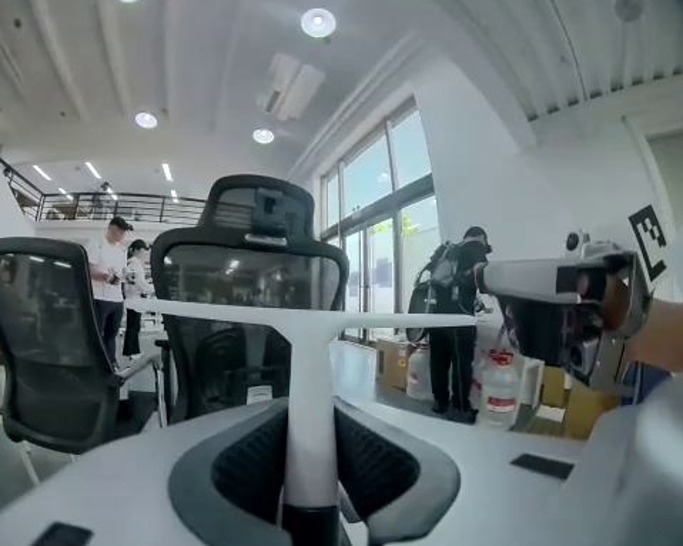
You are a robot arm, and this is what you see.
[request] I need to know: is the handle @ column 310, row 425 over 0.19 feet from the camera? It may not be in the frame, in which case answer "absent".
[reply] Yep
